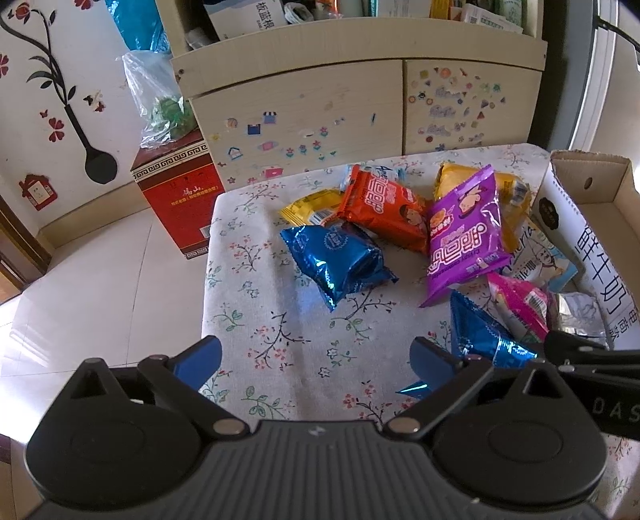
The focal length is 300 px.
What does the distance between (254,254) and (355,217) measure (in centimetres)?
11.7

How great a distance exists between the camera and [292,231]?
0.866 ft

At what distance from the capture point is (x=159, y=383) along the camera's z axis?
74 millimetres

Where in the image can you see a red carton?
(175, 196)

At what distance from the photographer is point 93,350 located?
0.61 m

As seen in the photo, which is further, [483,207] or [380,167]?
[380,167]

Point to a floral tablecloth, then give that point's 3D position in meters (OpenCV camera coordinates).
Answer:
(256, 288), at (-0.058, 0.020, 0.284)

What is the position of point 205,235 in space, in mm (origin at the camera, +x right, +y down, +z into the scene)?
(-267, -78, 683)

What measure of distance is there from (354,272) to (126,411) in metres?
0.19

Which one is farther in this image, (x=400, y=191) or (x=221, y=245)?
(x=221, y=245)

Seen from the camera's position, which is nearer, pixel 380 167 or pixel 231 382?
pixel 231 382

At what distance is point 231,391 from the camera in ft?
0.73

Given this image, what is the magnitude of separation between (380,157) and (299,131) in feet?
0.41

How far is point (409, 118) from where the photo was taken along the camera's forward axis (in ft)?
1.18

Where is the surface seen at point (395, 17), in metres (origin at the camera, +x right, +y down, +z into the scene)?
(0.093, -0.293, 0.246)

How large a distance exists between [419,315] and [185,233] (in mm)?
589

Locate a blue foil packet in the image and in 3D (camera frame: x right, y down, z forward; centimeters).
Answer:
(340, 263), at (1.8, -0.3, 23.0)

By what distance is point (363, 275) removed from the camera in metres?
0.24

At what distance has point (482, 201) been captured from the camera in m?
0.21

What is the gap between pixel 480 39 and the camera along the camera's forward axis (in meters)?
0.27
